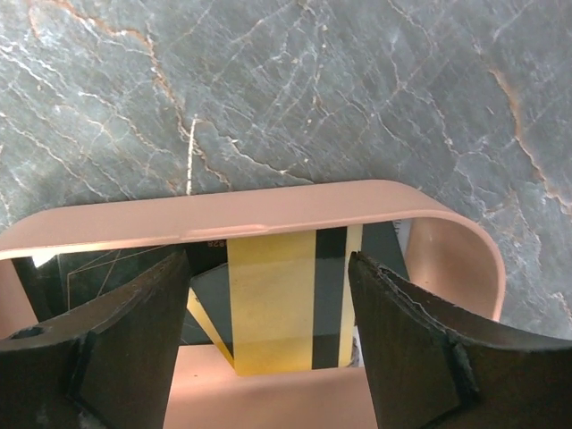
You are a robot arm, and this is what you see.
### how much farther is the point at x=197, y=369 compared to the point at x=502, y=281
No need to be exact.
4 centimeters

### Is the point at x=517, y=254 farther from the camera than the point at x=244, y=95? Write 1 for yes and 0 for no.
1

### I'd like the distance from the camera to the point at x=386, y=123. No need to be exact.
15 centimeters

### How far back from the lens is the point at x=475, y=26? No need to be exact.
14 centimeters

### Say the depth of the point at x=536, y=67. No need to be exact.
15 centimeters

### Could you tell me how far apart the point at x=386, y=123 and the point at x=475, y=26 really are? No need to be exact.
5 centimeters

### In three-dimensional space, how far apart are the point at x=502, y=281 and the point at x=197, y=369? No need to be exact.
13 centimeters

